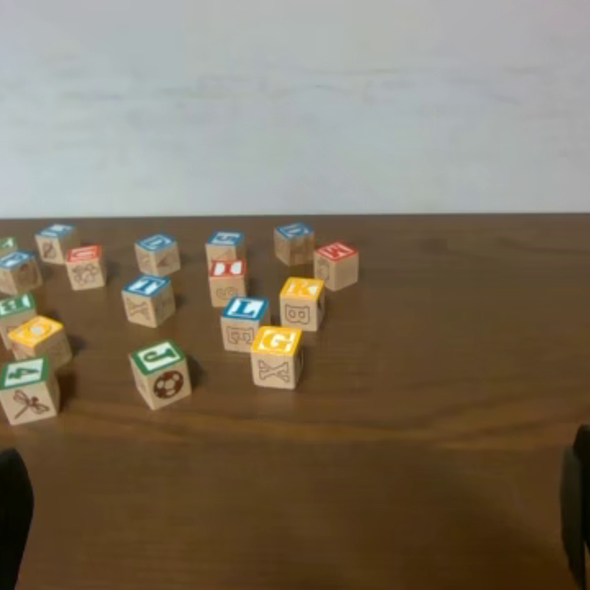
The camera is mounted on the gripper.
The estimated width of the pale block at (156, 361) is 36 millimeters.
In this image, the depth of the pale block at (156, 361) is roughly 346 millimeters.
